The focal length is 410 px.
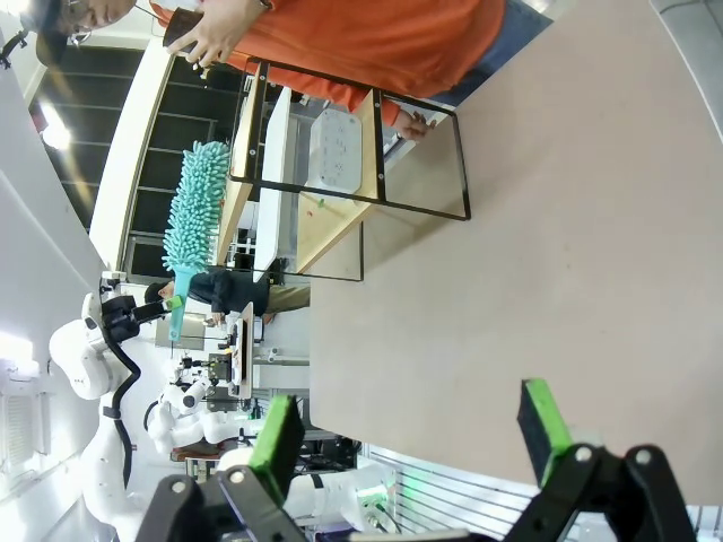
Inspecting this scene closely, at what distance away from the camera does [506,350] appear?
1.691 ft

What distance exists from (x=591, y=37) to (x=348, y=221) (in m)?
0.452

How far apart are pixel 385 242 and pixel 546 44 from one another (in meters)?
0.521

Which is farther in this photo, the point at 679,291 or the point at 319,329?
the point at 319,329

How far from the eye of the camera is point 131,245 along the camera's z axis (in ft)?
16.174

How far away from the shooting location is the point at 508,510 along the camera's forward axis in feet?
2.050

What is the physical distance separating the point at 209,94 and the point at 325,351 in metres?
5.479

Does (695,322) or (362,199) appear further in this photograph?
(362,199)

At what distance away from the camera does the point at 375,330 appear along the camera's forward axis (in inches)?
34.54

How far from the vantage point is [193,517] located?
0.321 feet

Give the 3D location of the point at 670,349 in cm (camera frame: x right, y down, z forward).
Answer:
(29.1, 6.7, 30.2)

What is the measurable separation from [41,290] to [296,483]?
2908mm

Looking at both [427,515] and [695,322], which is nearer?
[695,322]

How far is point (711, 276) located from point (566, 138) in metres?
0.250

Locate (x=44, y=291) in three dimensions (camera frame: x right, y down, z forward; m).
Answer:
(-2.599, 0.107, 2.607)

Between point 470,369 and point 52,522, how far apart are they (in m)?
3.811

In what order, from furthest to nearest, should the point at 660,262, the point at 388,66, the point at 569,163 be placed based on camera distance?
the point at 388,66 > the point at 569,163 > the point at 660,262

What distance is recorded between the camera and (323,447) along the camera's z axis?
8.317 ft

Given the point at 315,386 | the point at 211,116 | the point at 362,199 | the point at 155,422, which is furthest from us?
the point at 211,116

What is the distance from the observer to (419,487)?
89.0 cm

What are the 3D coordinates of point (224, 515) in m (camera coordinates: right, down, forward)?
(-0.042, 0.072, 0.105)

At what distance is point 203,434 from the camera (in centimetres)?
218.0

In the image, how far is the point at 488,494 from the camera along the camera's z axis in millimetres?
682
